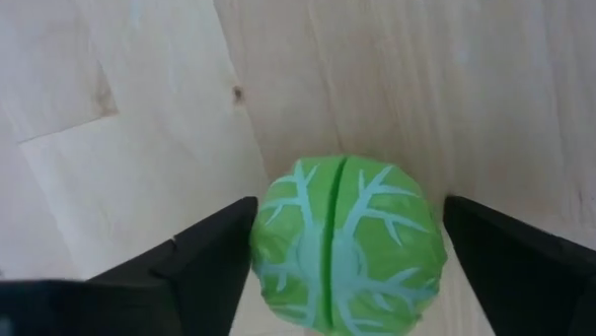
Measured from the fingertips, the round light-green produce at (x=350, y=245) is 4cm away.
